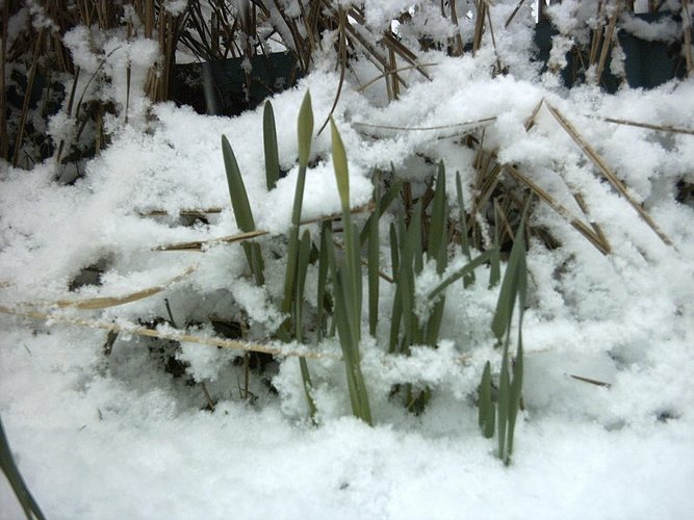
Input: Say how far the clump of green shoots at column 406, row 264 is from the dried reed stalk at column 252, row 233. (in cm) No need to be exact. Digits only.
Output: 9
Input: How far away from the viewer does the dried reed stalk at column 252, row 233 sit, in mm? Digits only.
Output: 374
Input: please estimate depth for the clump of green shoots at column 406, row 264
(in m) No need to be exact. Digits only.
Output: 0.35
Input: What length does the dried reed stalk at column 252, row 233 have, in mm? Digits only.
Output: 133
